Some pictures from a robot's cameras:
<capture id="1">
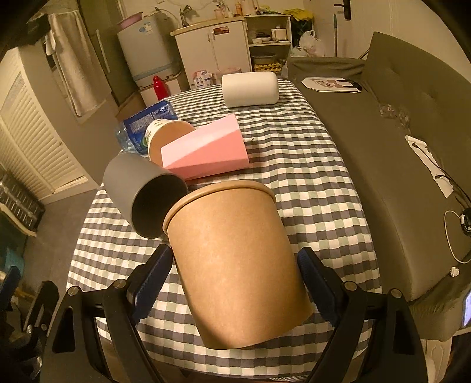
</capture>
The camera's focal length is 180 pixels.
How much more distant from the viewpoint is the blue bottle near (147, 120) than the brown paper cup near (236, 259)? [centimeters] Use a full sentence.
Subtracting the depth of the brown paper cup near (236, 259) from that of the blue bottle near (147, 120) gives 17.0cm.
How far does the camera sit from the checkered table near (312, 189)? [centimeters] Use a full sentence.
The range from the camera to the checkered table near (312, 189) is 18.6cm.
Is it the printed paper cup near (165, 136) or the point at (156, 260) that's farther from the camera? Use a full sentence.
Of the printed paper cup near (165, 136) and the point at (156, 260), the more remote from the camera is the printed paper cup near (165, 136).
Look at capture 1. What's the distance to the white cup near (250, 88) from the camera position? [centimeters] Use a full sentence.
The white cup near (250, 88) lies at roughly 28.1cm from the camera.
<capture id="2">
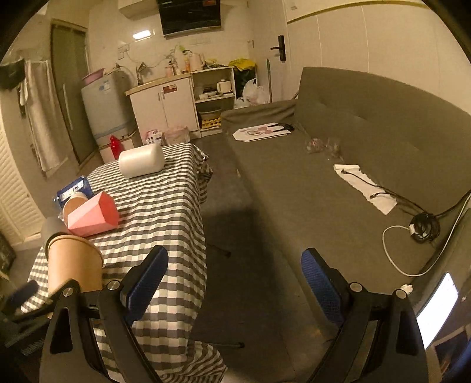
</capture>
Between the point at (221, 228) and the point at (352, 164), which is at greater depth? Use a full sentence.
Comparing the point at (352, 164) and the point at (221, 228), the more distant object is the point at (221, 228).
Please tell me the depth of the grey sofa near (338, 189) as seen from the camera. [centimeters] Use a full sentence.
In camera coordinates, the grey sofa near (338, 189) has a depth of 58.2cm.
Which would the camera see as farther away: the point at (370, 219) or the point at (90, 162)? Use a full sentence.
In terms of distance to the camera, between the point at (370, 219) and the point at (90, 162) the larger belongs to the point at (90, 162).
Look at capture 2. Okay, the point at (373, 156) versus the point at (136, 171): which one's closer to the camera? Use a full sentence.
Between the point at (136, 171) and the point at (373, 156), the nearer to the camera turns out to be the point at (136, 171).
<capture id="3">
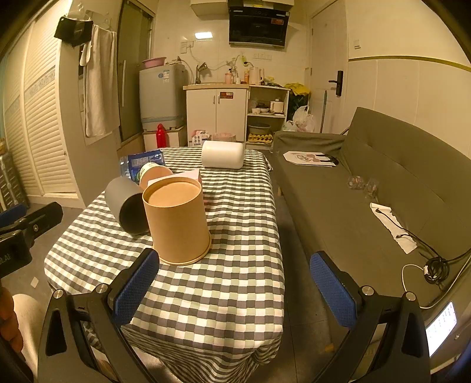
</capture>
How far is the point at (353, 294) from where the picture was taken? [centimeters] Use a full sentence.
The depth of the point at (353, 294) is 5.8cm.
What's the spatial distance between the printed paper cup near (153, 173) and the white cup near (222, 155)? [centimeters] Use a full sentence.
In the real scene, the printed paper cup near (153, 173) and the white cup near (222, 155) are separated by 18.2cm, point to point.
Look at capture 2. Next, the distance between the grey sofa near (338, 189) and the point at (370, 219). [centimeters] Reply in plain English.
Straight-line distance, the grey sofa near (338, 189) to the point at (370, 219): 17.2cm.
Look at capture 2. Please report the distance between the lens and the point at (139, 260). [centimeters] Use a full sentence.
The point at (139, 260) is at a depth of 20.8cm.
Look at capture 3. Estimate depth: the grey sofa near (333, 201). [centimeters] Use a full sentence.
From the lens, the grey sofa near (333, 201) is about 71.2cm away.
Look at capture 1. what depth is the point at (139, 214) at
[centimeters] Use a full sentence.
In camera coordinates, the point at (139, 214) has a depth of 17.2cm.
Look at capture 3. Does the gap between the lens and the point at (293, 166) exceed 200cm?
No
